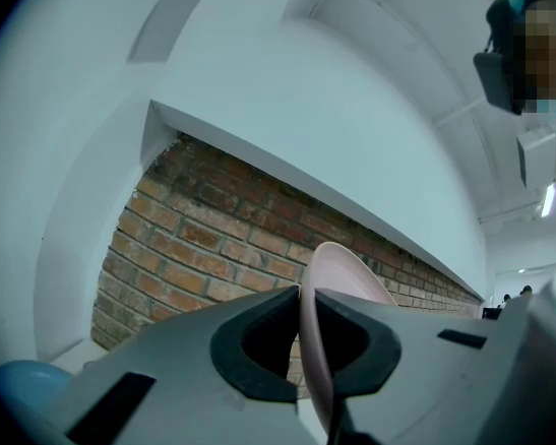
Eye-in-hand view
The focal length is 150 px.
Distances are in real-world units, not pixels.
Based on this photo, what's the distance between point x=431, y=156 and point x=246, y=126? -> 107.1cm
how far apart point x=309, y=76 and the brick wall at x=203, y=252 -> 63.2cm
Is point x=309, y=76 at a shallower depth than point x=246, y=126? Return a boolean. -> False
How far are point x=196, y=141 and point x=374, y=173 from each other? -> 56.0cm
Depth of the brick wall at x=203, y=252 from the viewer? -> 38.5cm
